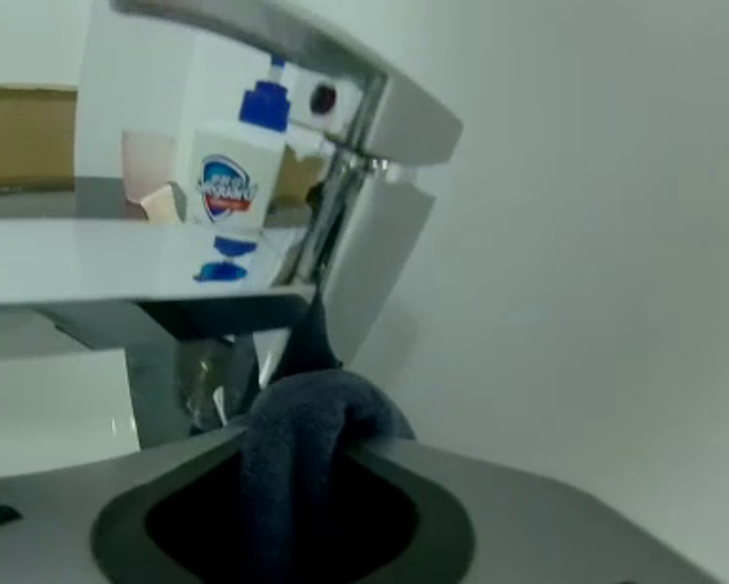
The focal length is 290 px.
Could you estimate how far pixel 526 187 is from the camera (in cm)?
12.3

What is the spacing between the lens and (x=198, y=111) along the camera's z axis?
1.181 ft

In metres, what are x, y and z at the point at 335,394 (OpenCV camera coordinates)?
(-0.008, 0.033, 0.089)

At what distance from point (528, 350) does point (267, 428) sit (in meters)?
0.116

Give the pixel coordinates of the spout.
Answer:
(244, 6)

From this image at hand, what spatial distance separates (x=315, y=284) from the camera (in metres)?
0.085

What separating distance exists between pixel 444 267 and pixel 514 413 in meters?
0.080

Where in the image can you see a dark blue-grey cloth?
(288,548)

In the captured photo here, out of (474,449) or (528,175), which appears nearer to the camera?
(528,175)

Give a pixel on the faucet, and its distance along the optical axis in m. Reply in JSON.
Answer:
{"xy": [341, 215], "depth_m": 0.077}

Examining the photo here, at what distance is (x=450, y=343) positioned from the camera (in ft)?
0.510

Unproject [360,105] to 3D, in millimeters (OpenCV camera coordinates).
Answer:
(1, -45, 64)

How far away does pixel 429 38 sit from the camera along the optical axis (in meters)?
0.135

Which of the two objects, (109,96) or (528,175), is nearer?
(528,175)

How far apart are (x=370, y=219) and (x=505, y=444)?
0.131m

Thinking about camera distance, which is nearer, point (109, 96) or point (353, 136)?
point (353, 136)

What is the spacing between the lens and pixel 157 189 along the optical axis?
318 millimetres

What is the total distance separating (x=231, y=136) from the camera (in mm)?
130

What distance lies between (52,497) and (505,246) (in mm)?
177

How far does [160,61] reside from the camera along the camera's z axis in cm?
33.8
